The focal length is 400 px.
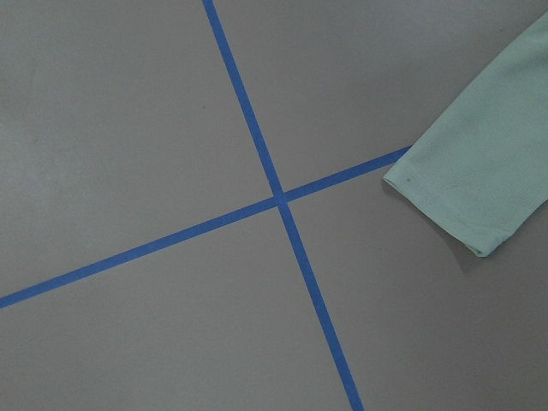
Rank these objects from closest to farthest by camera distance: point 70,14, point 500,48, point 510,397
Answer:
point 510,397
point 500,48
point 70,14

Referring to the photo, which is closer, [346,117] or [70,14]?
[346,117]

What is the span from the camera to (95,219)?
38.7 centimetres

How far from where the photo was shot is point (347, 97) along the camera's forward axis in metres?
0.38

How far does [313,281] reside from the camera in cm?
36.7

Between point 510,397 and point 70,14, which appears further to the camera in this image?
point 70,14

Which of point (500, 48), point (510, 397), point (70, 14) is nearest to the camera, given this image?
point (510, 397)

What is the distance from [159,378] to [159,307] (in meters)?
0.06

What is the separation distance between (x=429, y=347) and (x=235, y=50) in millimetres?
335

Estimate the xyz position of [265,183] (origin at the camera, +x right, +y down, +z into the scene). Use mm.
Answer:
(-8, -23, 380)

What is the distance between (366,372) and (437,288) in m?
0.10

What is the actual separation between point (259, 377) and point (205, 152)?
0.706 ft

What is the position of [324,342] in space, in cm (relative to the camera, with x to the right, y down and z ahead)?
(4.5, 12.2, 36.0)

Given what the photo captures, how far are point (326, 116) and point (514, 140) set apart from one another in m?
0.17

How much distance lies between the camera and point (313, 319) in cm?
36.3

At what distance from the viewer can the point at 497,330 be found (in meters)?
0.35

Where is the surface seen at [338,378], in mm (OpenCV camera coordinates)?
(57, 153, 356)

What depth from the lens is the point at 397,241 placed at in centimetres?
36.6

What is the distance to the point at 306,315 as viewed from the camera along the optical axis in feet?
1.19

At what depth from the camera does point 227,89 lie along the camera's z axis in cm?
39.3

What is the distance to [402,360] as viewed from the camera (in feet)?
1.16

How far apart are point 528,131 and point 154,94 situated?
1.176 feet

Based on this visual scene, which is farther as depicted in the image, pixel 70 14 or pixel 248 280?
pixel 70 14
